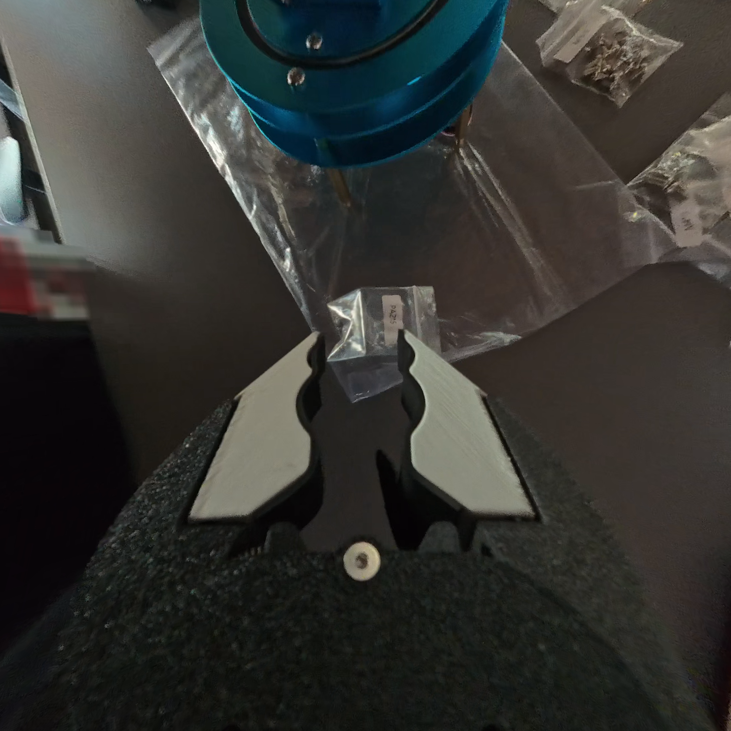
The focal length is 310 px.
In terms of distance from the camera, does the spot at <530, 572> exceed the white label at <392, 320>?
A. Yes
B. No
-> B.
